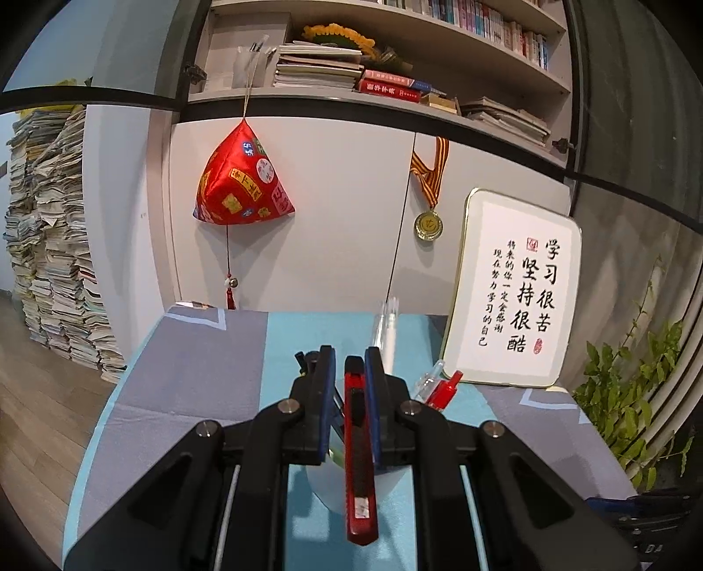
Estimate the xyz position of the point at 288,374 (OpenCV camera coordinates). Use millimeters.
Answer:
(-72, 98, 283)

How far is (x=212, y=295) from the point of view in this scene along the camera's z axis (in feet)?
1.916

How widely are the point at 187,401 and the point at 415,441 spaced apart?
0.252 meters

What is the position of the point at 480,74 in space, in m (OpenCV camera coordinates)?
(0.414, -0.693, 0.599)

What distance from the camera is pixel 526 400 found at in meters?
0.268

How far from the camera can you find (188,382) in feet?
0.787

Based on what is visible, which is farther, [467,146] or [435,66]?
[435,66]

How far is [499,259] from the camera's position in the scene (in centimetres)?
29.2

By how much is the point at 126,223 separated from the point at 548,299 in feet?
2.516

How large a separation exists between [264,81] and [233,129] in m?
0.149

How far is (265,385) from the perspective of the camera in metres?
0.262

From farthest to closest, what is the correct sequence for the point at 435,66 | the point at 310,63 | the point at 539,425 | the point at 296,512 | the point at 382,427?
1. the point at 435,66
2. the point at 310,63
3. the point at 539,425
4. the point at 296,512
5. the point at 382,427

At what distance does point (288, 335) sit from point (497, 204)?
31.9cm

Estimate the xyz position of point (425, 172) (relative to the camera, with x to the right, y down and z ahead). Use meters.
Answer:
(0.150, -0.235, 0.505)

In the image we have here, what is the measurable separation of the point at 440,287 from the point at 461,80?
686 millimetres

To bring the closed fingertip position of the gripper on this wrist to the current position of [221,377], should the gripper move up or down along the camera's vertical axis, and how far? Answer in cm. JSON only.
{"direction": "down", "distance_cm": 6.5}

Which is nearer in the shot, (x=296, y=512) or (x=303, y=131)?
(x=296, y=512)

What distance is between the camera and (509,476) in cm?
4.4

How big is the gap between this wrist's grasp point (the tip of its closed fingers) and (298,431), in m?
0.064

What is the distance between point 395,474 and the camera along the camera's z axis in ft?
0.411

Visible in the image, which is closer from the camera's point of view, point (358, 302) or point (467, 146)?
point (467, 146)

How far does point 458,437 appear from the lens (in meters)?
0.067

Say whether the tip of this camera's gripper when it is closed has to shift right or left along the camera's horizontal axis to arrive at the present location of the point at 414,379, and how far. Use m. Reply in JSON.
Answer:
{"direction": "right", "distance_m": 0.072}

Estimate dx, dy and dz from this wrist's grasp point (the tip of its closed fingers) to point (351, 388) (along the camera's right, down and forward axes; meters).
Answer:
(-0.001, 0.010, -0.019)

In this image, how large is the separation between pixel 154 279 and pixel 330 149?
1.542 feet

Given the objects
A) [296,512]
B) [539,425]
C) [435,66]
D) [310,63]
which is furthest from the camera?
[435,66]

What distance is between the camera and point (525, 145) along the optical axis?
0.520 meters
